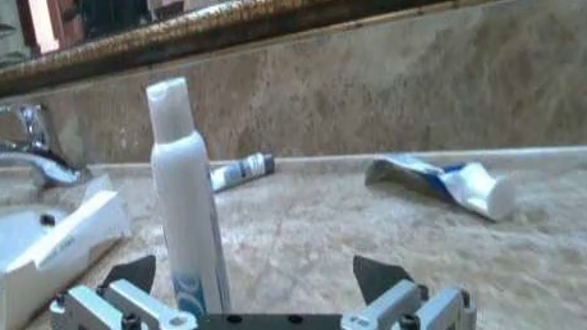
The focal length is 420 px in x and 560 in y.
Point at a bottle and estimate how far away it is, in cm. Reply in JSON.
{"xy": [180, 165], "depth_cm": 27.7}
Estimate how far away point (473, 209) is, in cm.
35.4
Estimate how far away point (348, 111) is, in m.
0.532
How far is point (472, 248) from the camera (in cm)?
31.6
